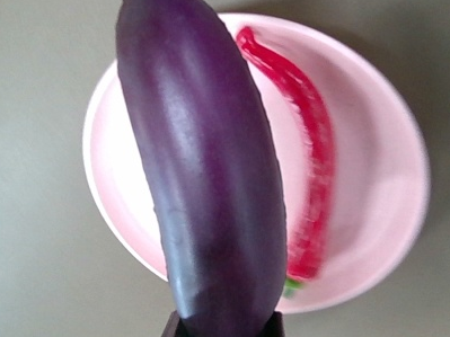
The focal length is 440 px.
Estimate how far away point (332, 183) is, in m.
0.249
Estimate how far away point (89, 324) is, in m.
0.383
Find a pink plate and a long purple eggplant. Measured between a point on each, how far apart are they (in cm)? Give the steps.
Pink plate: pixel (382, 173), depth ≈ 24.7 cm
Long purple eggplant: pixel (200, 126), depth ≈ 11.8 cm
Offset across the image ≈ 8.9 cm
Depth offset = 24.7 − 11.8 = 12.9 cm
Straight-line distance = √(offset across the image² + depth offset²) = √(8.9² + 12.9²) = 15.7 cm
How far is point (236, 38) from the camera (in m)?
0.216
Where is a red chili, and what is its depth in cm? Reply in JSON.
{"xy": [308, 240], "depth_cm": 26.4}
